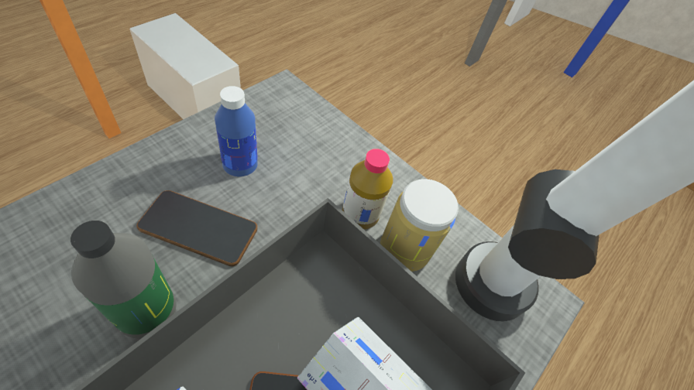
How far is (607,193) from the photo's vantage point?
0.35 meters

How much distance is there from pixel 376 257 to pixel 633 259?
1.76 m

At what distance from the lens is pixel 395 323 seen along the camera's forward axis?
0.52 meters

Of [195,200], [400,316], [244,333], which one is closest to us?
[244,333]

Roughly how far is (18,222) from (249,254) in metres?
0.30

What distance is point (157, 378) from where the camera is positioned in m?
0.44

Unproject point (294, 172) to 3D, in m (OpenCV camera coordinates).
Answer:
(-0.083, -0.035, 0.637)

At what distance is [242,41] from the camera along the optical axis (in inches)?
89.77

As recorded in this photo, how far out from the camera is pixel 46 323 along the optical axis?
46.1cm

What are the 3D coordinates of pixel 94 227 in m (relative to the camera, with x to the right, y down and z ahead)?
(-0.216, 0.028, 0.345)

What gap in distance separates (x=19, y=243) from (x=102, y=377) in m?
0.25

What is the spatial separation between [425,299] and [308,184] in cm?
25.4

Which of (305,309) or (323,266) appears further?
(323,266)

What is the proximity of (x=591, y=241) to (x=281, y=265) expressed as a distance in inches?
14.16

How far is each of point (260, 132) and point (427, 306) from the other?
389 millimetres

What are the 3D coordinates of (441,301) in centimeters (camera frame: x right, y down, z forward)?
(10.9, 12.2, 46.4)

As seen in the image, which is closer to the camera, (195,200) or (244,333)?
(244,333)

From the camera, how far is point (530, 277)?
476mm

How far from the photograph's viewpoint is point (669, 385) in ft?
4.79

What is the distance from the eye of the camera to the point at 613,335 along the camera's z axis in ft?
5.07

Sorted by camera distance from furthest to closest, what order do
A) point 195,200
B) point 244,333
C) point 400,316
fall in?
point 195,200
point 400,316
point 244,333

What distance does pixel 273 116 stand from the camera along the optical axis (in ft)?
2.31
